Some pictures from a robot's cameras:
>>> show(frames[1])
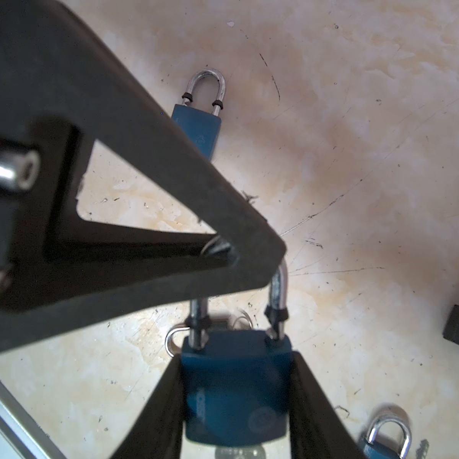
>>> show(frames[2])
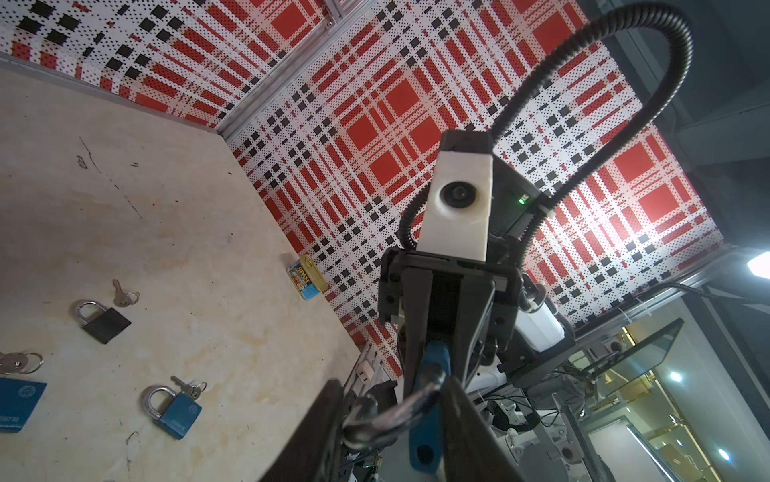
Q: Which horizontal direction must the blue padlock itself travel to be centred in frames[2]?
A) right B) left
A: A
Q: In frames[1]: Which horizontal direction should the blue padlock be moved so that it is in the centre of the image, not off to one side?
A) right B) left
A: B
